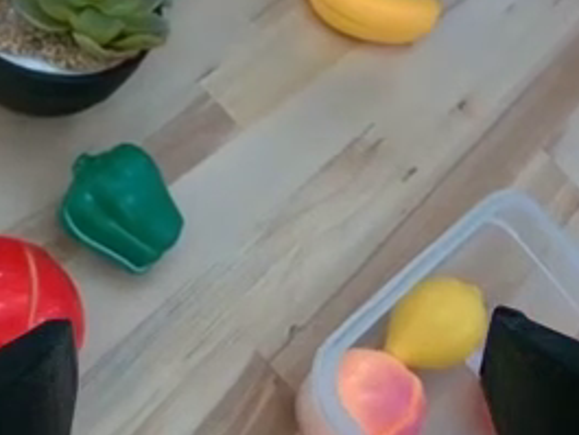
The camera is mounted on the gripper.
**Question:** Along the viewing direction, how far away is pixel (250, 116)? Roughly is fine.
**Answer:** 0.40 m

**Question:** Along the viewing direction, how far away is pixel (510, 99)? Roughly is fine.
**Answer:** 0.51 m

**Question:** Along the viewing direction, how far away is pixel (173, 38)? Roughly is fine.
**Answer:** 0.40 m

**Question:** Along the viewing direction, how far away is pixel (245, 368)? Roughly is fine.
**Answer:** 0.34 m

